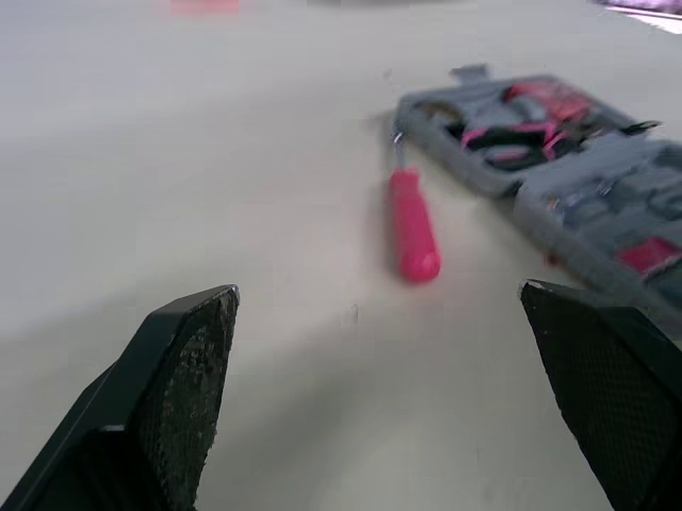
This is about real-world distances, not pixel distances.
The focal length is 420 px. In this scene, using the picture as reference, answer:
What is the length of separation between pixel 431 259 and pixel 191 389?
0.17 m

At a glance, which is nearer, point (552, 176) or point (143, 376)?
point (143, 376)

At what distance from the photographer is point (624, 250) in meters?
0.25

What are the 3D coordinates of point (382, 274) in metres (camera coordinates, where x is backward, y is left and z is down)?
(-0.225, -0.020, 0.010)

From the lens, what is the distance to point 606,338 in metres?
0.07

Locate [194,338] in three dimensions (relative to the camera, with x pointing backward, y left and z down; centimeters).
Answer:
(-7.4, 2.7, 1.4)

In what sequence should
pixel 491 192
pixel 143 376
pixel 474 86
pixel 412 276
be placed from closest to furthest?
pixel 143 376, pixel 412 276, pixel 491 192, pixel 474 86

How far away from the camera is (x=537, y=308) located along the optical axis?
9.7 cm

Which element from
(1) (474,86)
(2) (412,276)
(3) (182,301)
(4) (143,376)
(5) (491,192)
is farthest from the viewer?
(1) (474,86)

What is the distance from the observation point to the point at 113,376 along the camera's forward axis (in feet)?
0.20

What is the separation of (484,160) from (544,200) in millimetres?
50

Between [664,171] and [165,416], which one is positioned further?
[664,171]

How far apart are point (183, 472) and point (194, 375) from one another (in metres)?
0.01

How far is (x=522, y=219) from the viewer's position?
27.0 cm

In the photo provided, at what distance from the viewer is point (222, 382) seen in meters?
0.09

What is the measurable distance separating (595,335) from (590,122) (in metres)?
0.37

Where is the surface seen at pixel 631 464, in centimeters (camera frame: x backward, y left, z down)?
(-6.6, -4.6, 3.3)

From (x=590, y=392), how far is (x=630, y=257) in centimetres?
20.4

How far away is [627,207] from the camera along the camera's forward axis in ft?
0.95

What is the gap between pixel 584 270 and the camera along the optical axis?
9.49 inches

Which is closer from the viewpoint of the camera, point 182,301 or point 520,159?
point 182,301

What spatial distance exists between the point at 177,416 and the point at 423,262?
16.7cm

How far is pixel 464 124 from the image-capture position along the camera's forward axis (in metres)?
0.34
